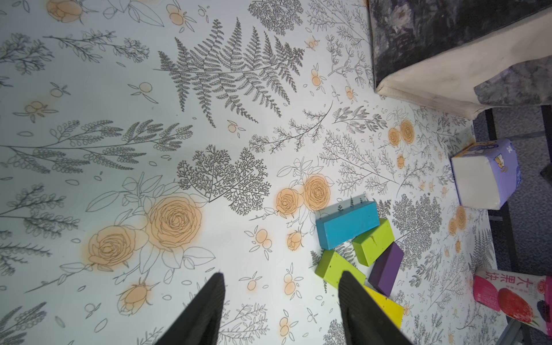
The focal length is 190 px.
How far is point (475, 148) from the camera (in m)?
0.396
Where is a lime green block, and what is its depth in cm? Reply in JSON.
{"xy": [332, 265], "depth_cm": 20.9}
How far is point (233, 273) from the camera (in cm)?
17.5
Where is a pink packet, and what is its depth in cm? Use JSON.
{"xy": [499, 284], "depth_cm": 35.6}
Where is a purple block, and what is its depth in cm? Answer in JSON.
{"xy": [382, 278], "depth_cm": 24.4}
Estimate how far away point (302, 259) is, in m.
0.209
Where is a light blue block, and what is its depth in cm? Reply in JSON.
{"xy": [342, 225], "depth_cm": 22.0}
